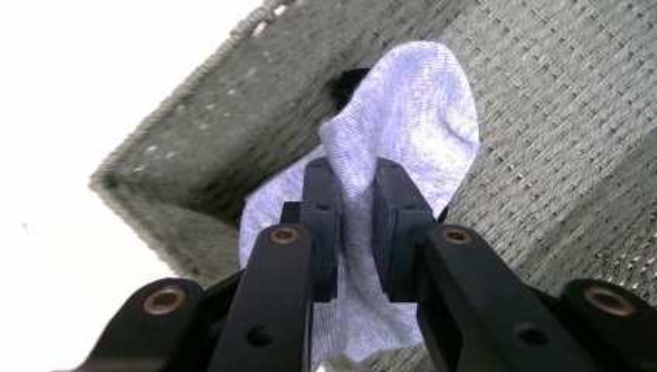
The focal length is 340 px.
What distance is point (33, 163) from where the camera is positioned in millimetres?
275

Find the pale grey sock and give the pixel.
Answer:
[403, 117]

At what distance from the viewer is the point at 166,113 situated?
15.6 centimetres

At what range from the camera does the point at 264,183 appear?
0.849 ft

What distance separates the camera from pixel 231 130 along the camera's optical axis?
22.4 cm

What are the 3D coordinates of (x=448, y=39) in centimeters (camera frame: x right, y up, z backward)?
(9.4, 11.5, -26.3)

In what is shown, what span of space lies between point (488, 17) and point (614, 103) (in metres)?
0.116

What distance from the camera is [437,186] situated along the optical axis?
0.146 meters

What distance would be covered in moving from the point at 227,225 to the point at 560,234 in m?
0.250

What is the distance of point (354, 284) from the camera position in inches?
4.72

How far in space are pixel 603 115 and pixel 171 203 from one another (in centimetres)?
31.4

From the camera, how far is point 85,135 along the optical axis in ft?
0.899

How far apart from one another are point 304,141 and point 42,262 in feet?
0.772

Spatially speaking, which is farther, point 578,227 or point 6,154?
point 6,154

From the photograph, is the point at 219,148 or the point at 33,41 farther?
the point at 33,41

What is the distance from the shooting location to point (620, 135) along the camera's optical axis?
0.835 ft

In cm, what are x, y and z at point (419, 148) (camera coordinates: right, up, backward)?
(3.8, 1.6, -14.3)
